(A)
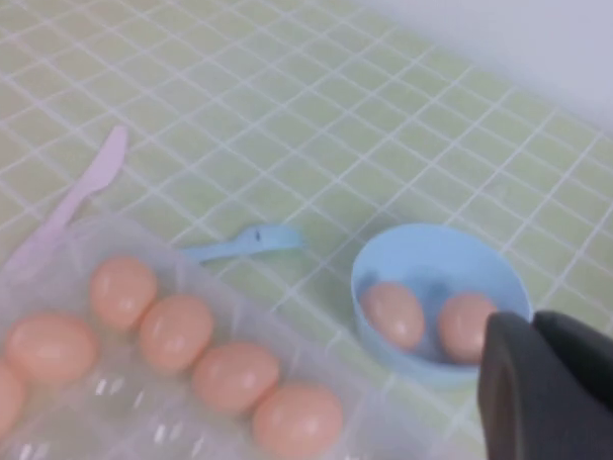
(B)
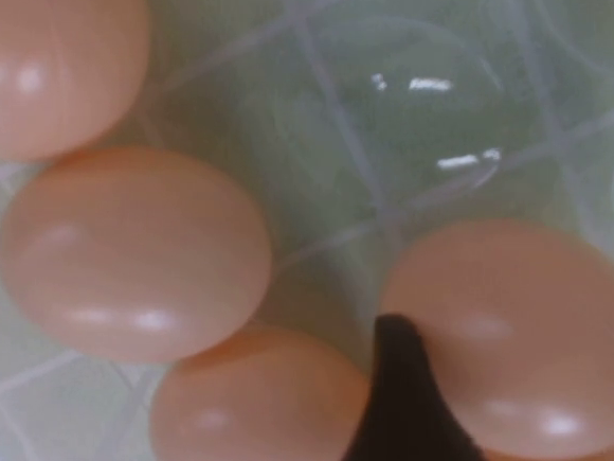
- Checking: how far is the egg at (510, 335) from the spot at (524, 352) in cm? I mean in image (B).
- 0.4 cm
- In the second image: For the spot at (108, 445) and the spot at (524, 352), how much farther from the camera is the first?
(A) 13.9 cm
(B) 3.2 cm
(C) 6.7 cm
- C
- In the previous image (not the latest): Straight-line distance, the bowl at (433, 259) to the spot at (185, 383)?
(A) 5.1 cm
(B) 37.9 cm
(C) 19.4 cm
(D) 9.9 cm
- C
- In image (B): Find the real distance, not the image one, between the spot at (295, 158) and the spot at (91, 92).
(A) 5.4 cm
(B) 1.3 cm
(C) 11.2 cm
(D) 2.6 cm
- A
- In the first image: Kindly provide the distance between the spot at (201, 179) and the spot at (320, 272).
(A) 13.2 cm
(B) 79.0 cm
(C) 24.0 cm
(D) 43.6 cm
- A
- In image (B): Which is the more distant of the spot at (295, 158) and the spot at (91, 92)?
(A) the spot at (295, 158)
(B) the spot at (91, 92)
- A
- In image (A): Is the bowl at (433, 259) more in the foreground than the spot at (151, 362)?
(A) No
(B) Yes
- A
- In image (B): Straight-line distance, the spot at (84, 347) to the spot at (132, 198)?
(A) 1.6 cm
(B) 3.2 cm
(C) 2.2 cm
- B
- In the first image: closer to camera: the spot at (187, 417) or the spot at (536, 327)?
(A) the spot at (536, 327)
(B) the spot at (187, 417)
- A
